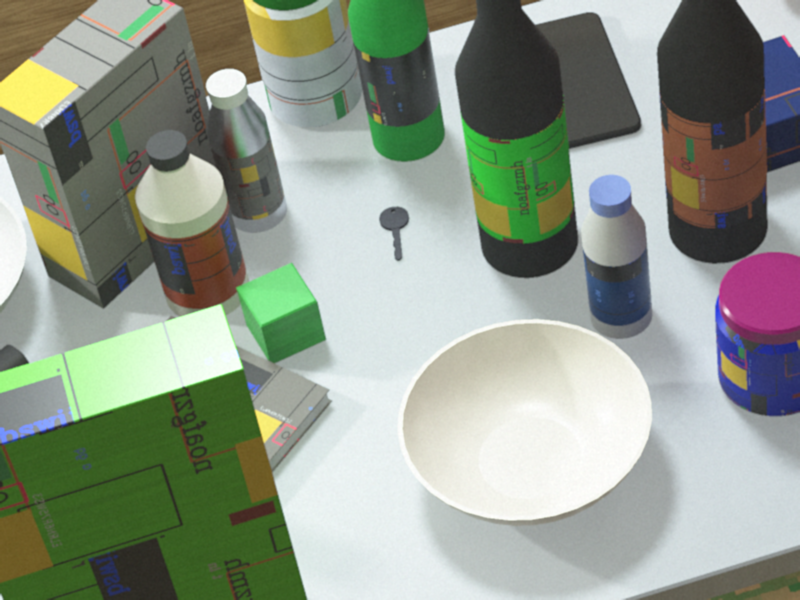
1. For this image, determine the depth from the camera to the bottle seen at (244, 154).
Somewhere near 1.85 metres.
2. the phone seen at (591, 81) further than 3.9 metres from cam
no
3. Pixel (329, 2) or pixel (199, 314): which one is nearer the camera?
Pretty sure it's pixel (199, 314).
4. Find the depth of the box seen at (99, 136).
About 1.79 metres from the camera.
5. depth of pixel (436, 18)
I'd estimate 2.29 metres.
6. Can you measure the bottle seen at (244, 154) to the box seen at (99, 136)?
0.12 metres or so.
